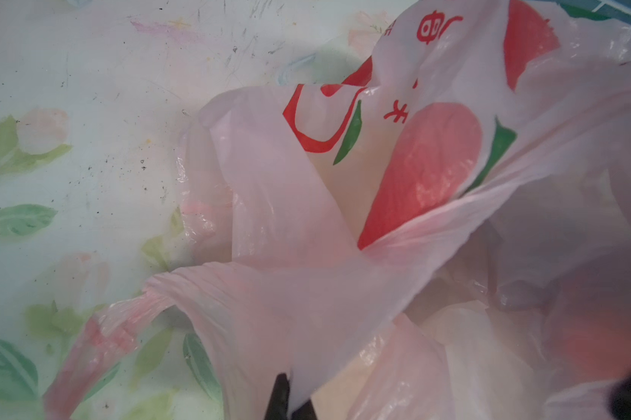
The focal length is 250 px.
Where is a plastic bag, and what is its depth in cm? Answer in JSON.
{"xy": [492, 92], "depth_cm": 10.6}
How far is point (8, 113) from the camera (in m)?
0.214
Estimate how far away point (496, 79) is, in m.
0.108
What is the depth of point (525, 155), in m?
0.098
